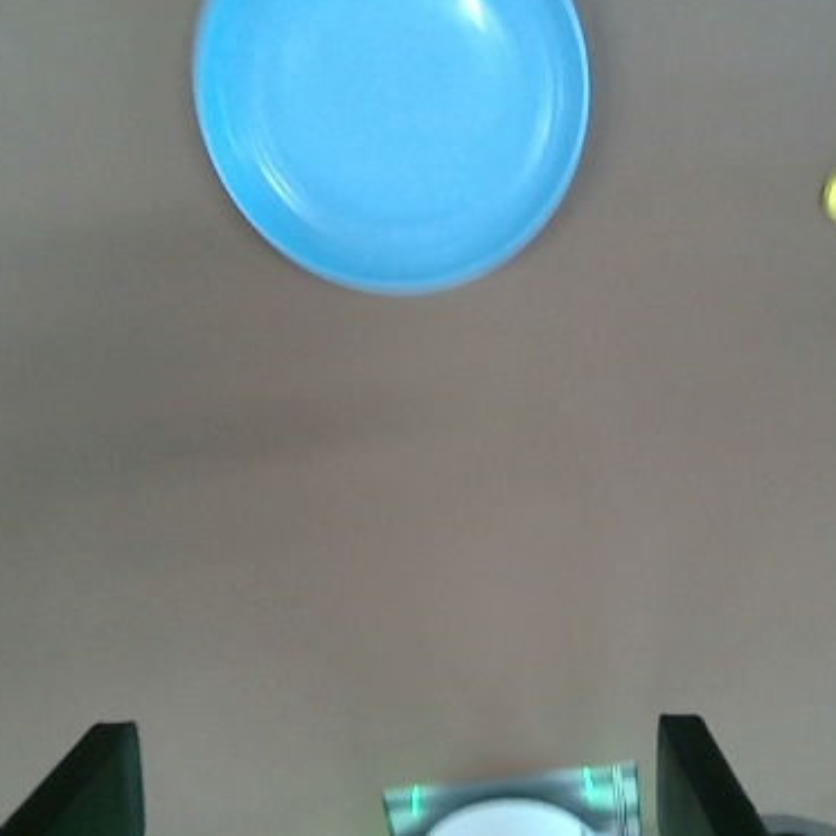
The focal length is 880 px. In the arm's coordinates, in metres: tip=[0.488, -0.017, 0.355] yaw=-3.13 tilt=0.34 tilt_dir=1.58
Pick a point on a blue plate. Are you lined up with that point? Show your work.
Blue plate: at (390, 55)
Going straight down, the gripper lands at: (437, 260)
Error right in the image ≈ -0.021 m
Error up in the image ≈ 0.106 m
Image right, in the arm's axes = (cos(yaw), sin(yaw)) = (cos(-3.13), sin(-3.13)) = (-1.000, -0.012)
Image up, in the arm's axes = (-sin(yaw), cos(yaw)) = (0.012, -1.000)
Move = error right × image right + error up × image up = -0.021 × (-1.000, -0.012) + 0.106 × (0.012, -1.000) = (0.022, -0.106) m
Target = tip + move = (0.488, -0.017) + (0.022, -0.106) = (0.510, -0.123) m
Distance to move = √(0.022² + (-0.106)²) = 0.108 m
Lined up (within 0.02 m)? 0.108 ≥ 0.02, so no
